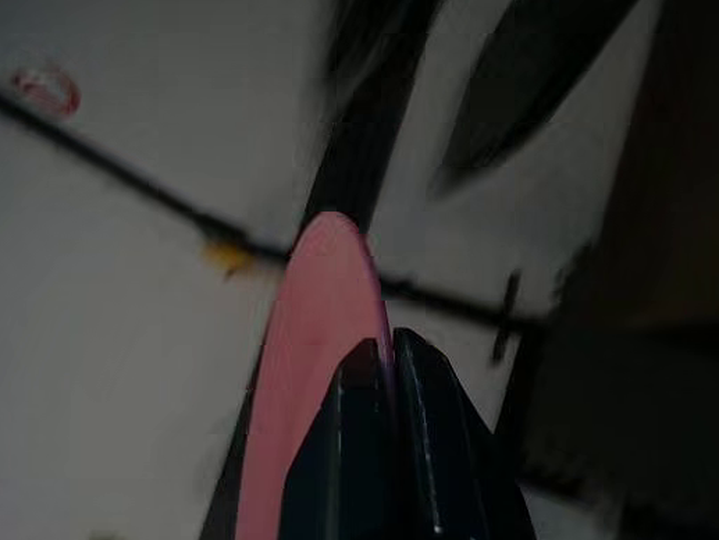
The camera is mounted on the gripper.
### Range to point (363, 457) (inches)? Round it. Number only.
3

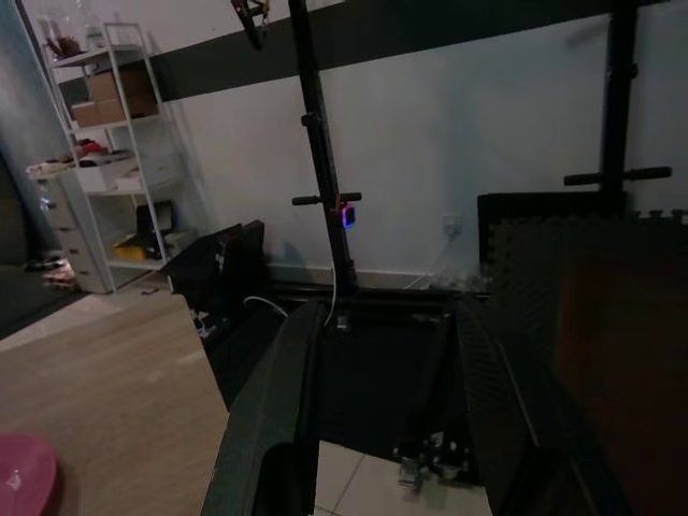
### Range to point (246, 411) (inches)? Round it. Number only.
3

